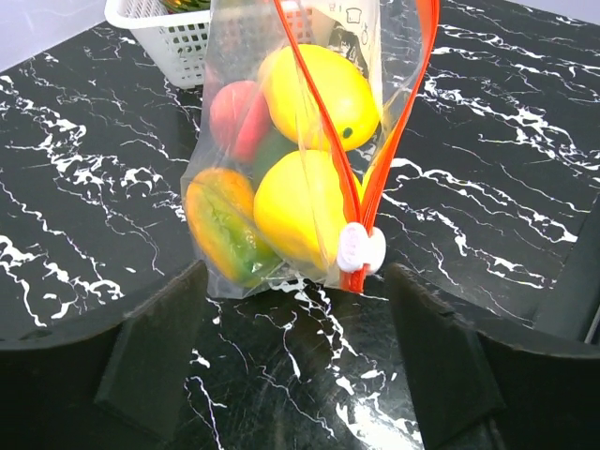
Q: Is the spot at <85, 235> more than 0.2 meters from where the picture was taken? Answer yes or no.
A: Yes
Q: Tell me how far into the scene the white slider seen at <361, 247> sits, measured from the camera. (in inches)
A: 4.5 inches
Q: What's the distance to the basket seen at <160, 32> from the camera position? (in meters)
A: 0.373 meters
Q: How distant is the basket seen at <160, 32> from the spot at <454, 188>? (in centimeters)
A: 33.7 centimeters
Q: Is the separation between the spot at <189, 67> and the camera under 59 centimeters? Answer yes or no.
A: Yes
